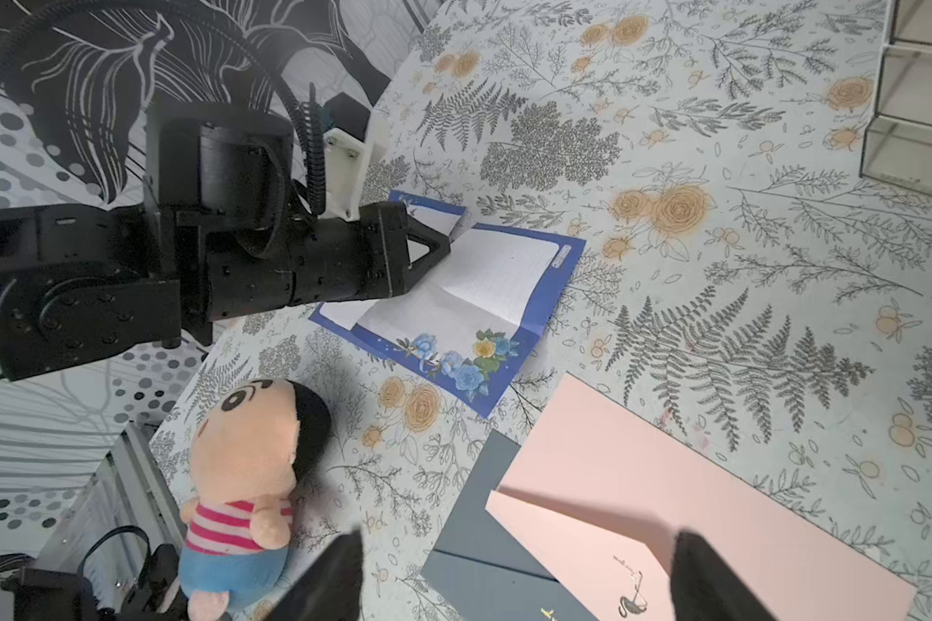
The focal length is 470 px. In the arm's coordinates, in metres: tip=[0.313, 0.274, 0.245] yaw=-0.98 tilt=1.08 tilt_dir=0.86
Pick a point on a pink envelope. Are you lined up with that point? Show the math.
Pink envelope: at (600, 493)
Where the gripper would land if it went straight down: (701, 591)
Offset right in the image ≈ -0.054 m
Offset up in the image ≈ 0.052 m
Image right, in the arm's axes = (cos(yaw), sin(yaw)) = (cos(-0.98), sin(-0.98)) = (0.557, -0.830)
Image up, in the arm's axes = (-sin(yaw), cos(yaw)) = (0.830, 0.557)
Move = offset right × image right + offset up × image up = -0.054 × (0.557, -0.830) + 0.052 × (0.830, 0.557) = (0.013, 0.074) m
Target = tip + move = (0.313, 0.274) + (0.013, 0.074) = (0.326, 0.348) m
Length of the move = √(0.013² + 0.074²) = 0.075 m
Lined up (within 0.02 m)? 0.075 ≥ 0.02, so no
